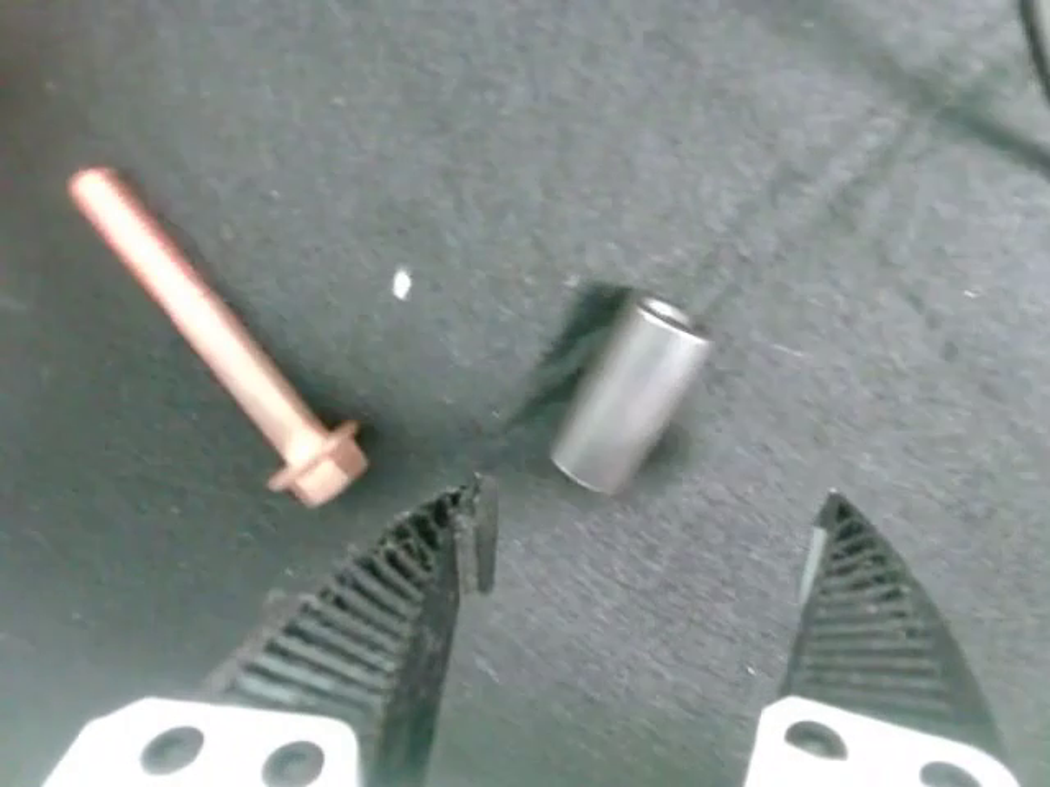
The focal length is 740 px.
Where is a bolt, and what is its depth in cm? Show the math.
Location: (215, 338)
Edges: (79, 211), (346, 489)
Apparent size = √((346 - 79)² + (489 - 211)²) = 385 px
True size ≈ 8.3 cm
Distance = focal length · true size / apparent size = 740 · 8.3 / 385 = 16.0 cm
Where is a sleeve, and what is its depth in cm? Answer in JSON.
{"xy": [632, 395], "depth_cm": 15.6}
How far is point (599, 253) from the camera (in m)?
0.146
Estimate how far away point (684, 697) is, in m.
0.184
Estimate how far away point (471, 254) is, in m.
0.150
